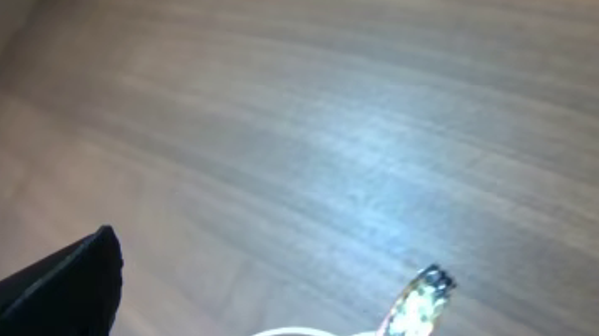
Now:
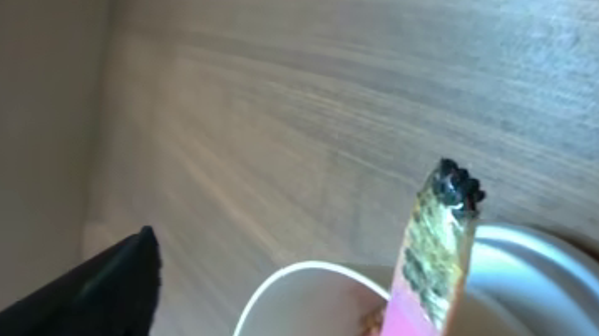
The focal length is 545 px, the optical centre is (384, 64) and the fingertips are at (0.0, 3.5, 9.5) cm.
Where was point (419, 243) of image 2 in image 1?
[405, 311]
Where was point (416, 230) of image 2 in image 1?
[404, 304]
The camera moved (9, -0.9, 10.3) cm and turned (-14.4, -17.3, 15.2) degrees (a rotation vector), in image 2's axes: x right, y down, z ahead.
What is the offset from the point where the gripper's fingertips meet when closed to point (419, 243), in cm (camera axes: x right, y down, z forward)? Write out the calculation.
Match in image 1: (405, 311)
Lens distortion: small
Without the rotation = (405, 311) rotated by (14.4, 17.3, -15.2) degrees = (615, 137)
Disparity in x = 615 - 419 = 196 px
Pixels from centre = 615 - 384 = 231 px
Depth = (focal length * move right - pixels from centre * move ahead) / disparity = (545 * 9 - 231 * 10.3) / 196 = (4905 - 2379.3) / 196 = 2525.7 / 196 = 12.9 cm
Right of the camera = (x - centre x) * depth / focal length = (419 - 384) * 12.9 / 545 = 0.8 cm
Down from the camera = (y - centre y) * depth / focal length = (243 - 64) * 12.9 / 545 = 4.2 cm
Offset = (right, down, depth) - fingertips = (0.8, 4.2, 12.9) - (0.0, 3.5, 9.5) = (0.8, 0.7, 3.4) cm
Would closing now pinch that exact spot? no
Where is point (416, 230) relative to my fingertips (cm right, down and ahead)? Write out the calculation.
Match in image 1: (404, 304)
Lens distortion: small
Without the rotation = (404, 304) rotated by (14.4, 17.3, -15.2) degrees = (613, 130)
Disparity in x = 613 - 416 = 197 px
Pixels from centre = 613 - 384 = 229 px
Depth = (focal length * move right - pixels from centre * move ahead) / disparity = (545 * 9 - 229 * 10.3) / 197 = (4905 - 2358.7) / 197 = 2546.3 / 197 = 12.9 cm
Right of the camera = (x - centre x) * depth / focal length = (416 - 384) * 12.9 / 545 = 0.8 cm
Down from the camera = (y - centre y) * depth / focal length = (230 - 64) * 12.9 / 545 = 3.9 cm
Offset = (right, down, depth) - fingertips = (0.8, 3.9, 12.9) - (0.0, 3.5, 9.5) = (0.8, 0.4, 3.4) cm
Would closing now pinch that exact spot? no
